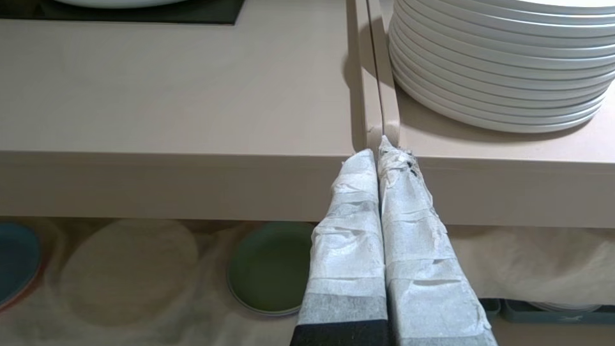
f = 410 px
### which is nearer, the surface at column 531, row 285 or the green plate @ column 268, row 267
The surface at column 531, row 285

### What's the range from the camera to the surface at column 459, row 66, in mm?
331 mm

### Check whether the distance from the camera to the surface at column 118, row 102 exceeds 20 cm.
Yes

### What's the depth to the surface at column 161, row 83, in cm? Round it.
44 cm

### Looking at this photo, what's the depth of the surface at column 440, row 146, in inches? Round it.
14 in

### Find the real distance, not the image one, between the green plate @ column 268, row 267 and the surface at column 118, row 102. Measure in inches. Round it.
16 in

